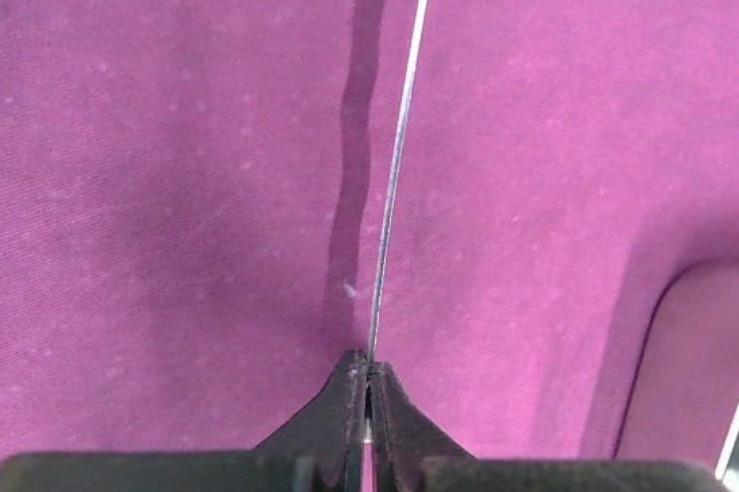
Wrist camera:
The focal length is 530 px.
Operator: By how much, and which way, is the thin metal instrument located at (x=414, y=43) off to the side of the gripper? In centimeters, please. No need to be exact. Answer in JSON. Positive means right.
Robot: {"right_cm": 1}
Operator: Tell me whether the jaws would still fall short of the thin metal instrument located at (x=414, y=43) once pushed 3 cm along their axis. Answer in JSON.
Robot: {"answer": true}
